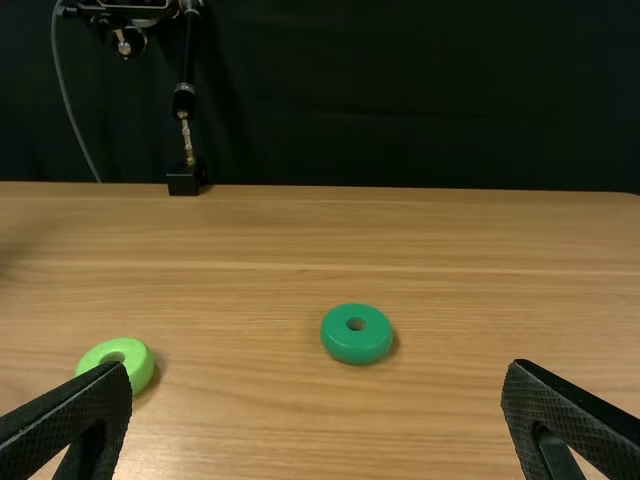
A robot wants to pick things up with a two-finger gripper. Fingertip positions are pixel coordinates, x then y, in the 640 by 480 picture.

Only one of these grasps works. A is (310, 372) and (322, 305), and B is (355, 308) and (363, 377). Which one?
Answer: B

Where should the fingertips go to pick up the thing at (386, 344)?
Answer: [[309, 335], [404, 344]]

